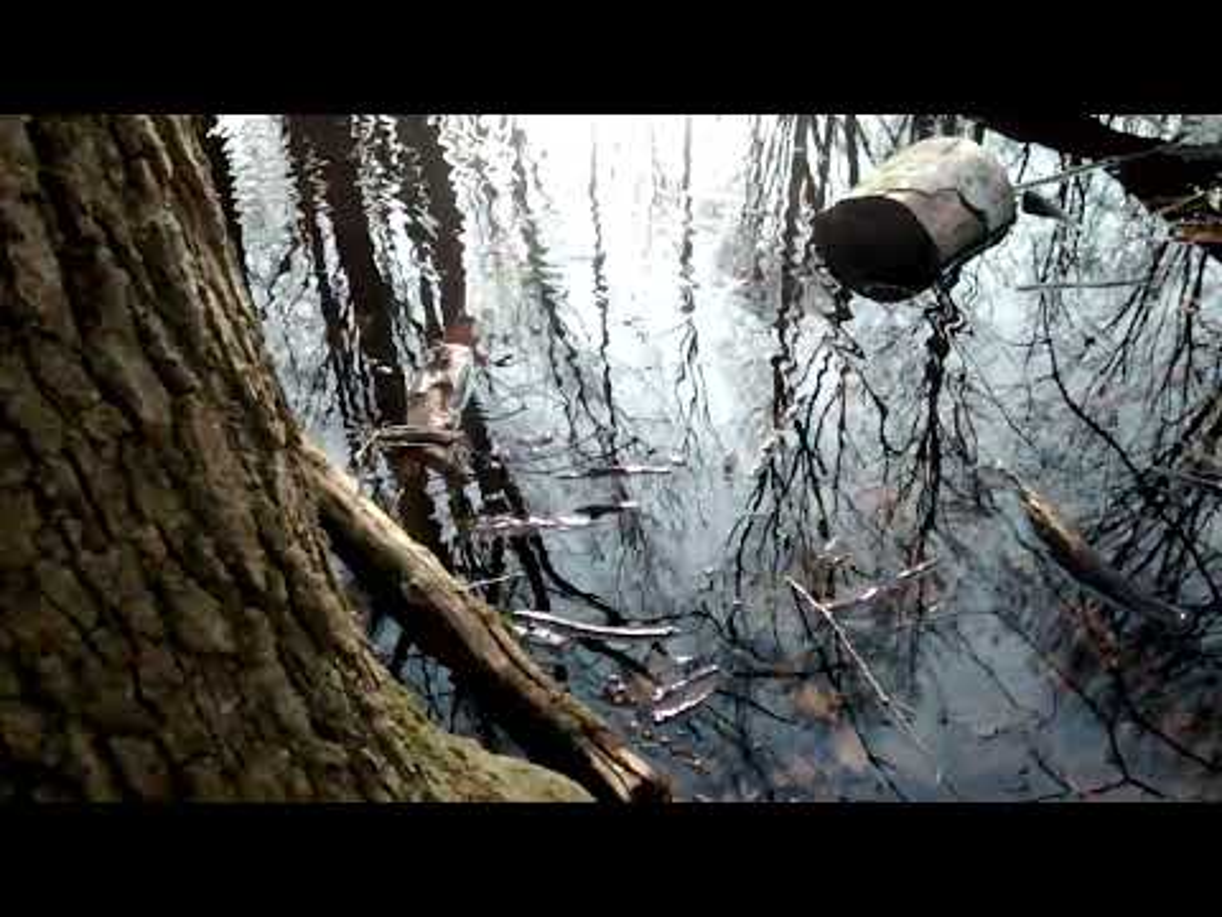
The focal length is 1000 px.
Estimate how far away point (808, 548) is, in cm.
188.6
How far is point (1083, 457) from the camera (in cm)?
206.8
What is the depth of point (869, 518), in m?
1.938
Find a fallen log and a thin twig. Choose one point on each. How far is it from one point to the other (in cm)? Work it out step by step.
Fallen log: pixel (479, 645), depth ≈ 162.8 cm
Thin twig: pixel (869, 676), depth ≈ 167.0 cm
Offset in the image plane ≈ 64.5 cm
Depth offset = 167.0 − 162.8 = 4.2 cm
Distance = √(offset in the image plane² + depth offset²) = √(64.5² + 4.2²) = 64.6 cm
